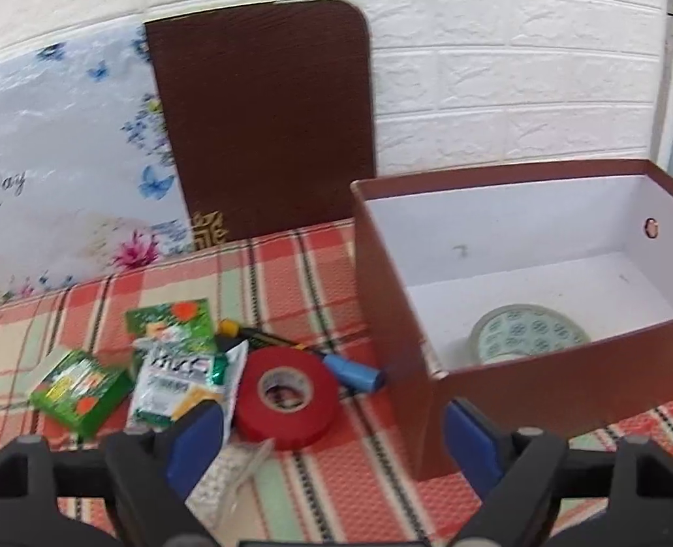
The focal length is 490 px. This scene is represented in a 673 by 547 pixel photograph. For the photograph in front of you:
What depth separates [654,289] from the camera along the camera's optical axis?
1.249 feet

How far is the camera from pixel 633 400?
26.2cm

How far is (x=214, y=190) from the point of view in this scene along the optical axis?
0.472 m

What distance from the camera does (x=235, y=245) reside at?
19.23 inches

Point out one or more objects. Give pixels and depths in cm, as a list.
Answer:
- green box (82, 391): 30.7 cm
- pale patterned tape roll (531, 333): 31.0 cm
- brown cardboard box (593, 375): 22.4 cm
- red tape roll (288, 398): 30.3 cm
- dark brown board (267, 121): 45.1 cm

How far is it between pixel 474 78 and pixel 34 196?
488 millimetres

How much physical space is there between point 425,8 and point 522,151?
0.226 m

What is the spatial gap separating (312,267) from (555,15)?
423 mm

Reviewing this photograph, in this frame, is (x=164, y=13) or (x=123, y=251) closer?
(x=164, y=13)

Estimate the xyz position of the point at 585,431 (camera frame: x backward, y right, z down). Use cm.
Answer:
(-27.1, 16.0, 9.9)

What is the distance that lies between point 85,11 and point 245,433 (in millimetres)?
394

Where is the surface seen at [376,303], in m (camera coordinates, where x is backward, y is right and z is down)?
(-0.315, 0.026, 0.020)

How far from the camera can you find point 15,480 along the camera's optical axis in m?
0.074

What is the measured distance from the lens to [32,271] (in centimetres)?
45.2

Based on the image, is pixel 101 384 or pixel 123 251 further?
pixel 123 251

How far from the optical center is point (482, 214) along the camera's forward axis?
371 mm

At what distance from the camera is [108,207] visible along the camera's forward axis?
446 mm

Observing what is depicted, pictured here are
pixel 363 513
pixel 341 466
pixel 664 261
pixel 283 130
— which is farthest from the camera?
pixel 283 130
